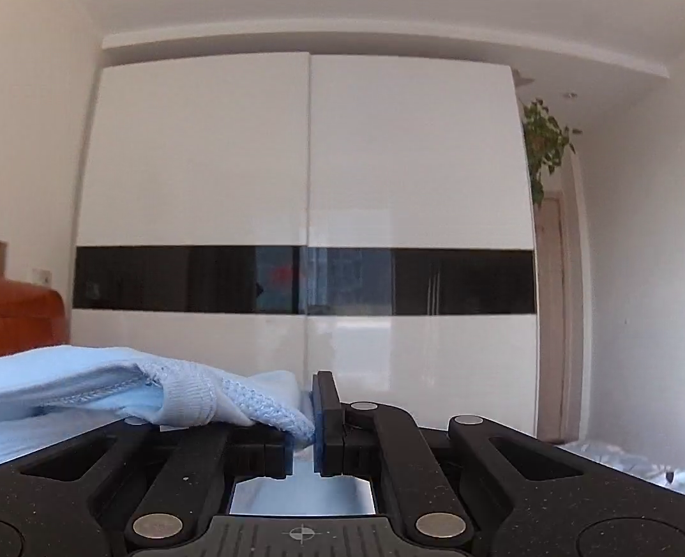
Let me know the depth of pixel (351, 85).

Roughly 2.09 metres from the viewpoint.

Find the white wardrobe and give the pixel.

(307, 222)

